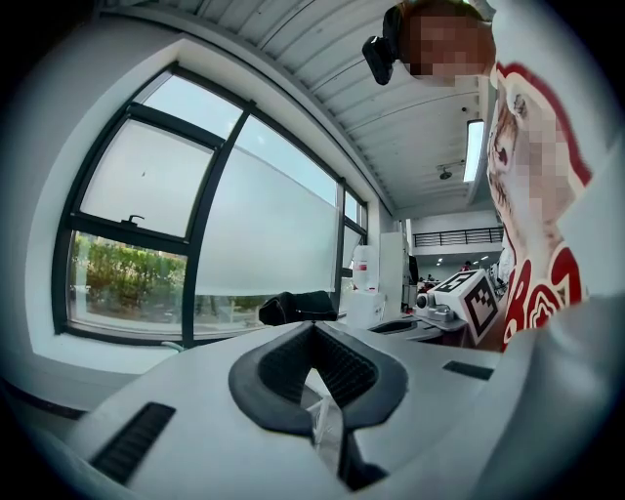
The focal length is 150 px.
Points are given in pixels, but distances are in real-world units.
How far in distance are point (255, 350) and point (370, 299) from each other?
1433 millimetres

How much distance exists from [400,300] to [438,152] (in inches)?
99.21

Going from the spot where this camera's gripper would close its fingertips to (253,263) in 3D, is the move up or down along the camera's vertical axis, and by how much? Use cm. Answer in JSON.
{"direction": "down", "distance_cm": 7.1}

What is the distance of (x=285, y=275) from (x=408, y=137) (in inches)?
100.24

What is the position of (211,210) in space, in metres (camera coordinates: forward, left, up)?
(0.971, 0.784, 0.294)

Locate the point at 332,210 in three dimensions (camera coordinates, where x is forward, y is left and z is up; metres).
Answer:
(2.172, -0.274, 0.584)

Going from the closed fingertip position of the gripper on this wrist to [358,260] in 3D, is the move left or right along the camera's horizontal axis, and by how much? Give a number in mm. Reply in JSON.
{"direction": "right", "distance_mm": 465}

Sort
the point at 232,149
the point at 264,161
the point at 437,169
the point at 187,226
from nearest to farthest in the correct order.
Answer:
the point at 187,226 → the point at 232,149 → the point at 264,161 → the point at 437,169

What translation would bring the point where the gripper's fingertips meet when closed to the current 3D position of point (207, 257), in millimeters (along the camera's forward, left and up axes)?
(835, 793, -8)

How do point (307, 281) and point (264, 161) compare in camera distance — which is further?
point (307, 281)

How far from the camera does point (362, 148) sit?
204.2 cm

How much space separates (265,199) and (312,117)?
3.841ft

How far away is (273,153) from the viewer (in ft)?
4.75

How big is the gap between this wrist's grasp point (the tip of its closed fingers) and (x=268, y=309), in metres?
0.91

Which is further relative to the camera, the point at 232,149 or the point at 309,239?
the point at 309,239

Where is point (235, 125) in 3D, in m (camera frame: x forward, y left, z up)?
(1.006, 0.710, 1.120)

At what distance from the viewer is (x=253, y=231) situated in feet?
4.08

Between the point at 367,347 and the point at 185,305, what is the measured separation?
3.693ft

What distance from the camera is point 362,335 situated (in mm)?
81

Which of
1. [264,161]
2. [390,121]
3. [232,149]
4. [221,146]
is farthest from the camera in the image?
[390,121]

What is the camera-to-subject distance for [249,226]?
121.6 cm

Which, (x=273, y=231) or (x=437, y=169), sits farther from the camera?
(x=437, y=169)

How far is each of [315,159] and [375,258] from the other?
156.3 centimetres

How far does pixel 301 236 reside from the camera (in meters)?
1.67

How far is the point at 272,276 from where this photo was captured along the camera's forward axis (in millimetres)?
1366

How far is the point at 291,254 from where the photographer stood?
5.104 ft

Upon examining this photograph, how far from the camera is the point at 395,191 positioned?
300.7 cm
